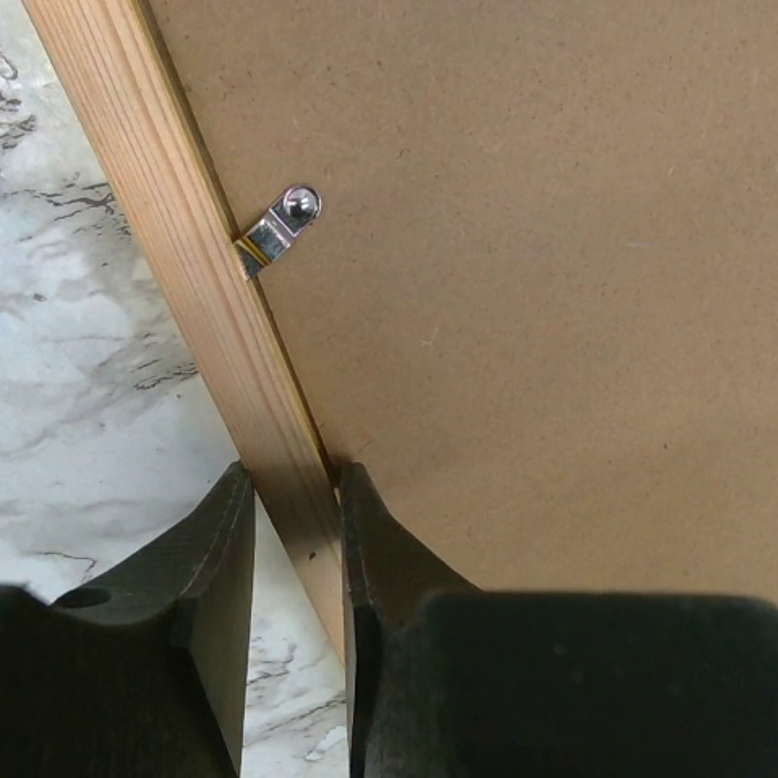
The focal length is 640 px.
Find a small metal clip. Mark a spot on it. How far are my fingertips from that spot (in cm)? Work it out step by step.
Where the fingertips would meet: pixel (299, 477), depth ≈ 14.9 cm
Small metal clip: pixel (287, 218), depth ≈ 12.4 cm
Forward = object depth - fingertip depth = 12.4 - 14.9 = -2.5 cm
Right of the fingertips ≈ -0.1 cm
Down from the fingertips ≈ -5.4 cm
Straight-line distance = √(forward² + right² + down²) = √((-2.5)² + (-0.1)² + (-5.4)²) = 6.0 cm
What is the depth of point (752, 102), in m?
0.13
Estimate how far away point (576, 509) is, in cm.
16.8
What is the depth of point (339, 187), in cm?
12.3
